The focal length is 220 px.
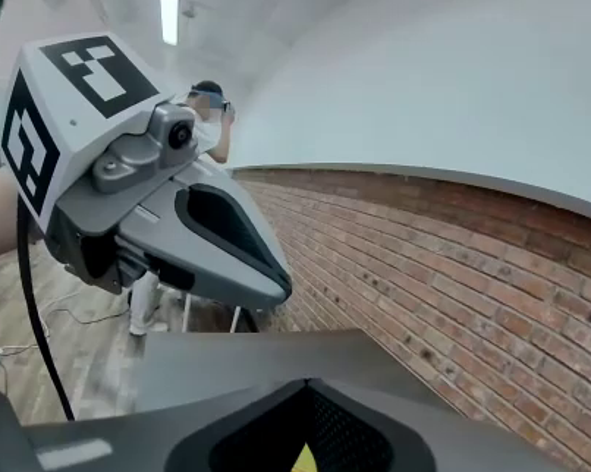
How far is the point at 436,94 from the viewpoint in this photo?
661 millimetres

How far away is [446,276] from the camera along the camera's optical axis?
625 mm

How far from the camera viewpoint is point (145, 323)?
53.37 inches

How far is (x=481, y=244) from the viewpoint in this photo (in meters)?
0.550

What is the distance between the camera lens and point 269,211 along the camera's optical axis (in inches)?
79.13

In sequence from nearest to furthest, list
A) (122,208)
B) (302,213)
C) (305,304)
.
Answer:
1. (122,208)
2. (305,304)
3. (302,213)

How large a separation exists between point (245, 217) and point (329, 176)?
1254 mm

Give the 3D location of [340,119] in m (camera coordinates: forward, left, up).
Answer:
(1.147, -0.233, 0.632)

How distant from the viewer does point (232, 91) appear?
3596 millimetres

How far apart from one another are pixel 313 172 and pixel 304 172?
11.4 cm

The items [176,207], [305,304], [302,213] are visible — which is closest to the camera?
[176,207]

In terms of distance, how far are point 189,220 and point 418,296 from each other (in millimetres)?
783

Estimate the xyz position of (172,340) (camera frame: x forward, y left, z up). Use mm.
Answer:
(477, 311, -248)

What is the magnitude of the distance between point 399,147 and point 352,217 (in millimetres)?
412

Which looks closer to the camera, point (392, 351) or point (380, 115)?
point (392, 351)

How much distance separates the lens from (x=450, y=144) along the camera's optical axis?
0.588m

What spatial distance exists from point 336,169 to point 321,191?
0.596ft

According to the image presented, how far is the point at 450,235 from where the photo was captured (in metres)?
0.648

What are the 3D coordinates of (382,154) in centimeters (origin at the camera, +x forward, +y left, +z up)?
(83.8, -33.4, 33.0)

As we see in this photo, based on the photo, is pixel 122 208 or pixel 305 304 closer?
pixel 122 208

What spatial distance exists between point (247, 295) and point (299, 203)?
4.840 feet

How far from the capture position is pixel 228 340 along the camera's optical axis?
551 millimetres

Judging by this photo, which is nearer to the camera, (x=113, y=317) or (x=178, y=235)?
(x=178, y=235)
